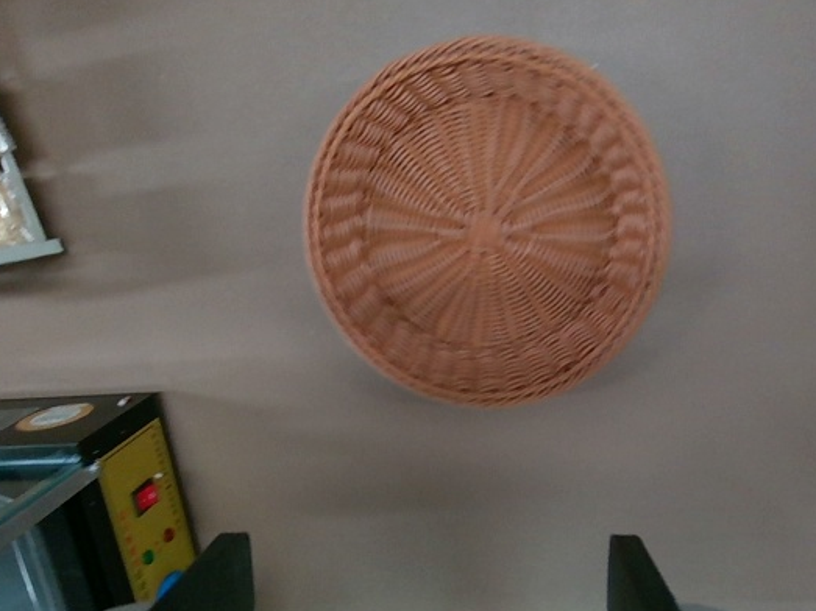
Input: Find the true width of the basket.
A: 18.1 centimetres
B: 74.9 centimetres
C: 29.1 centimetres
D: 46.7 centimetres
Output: C
